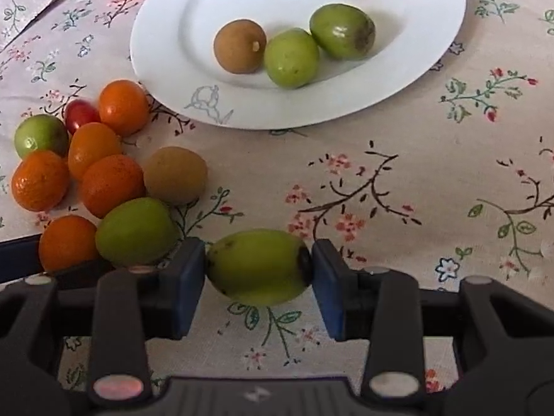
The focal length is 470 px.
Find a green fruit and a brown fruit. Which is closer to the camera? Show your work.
Green fruit: pixel (253, 265), depth ≈ 12.9 cm
Brown fruit: pixel (238, 43), depth ≈ 23.9 cm
Comparison: 12.9 < 23.9
Closer: green fruit
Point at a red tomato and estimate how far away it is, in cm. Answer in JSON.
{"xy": [81, 111], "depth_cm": 25.8}
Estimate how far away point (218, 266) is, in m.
0.13
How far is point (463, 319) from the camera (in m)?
0.08
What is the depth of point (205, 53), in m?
0.28
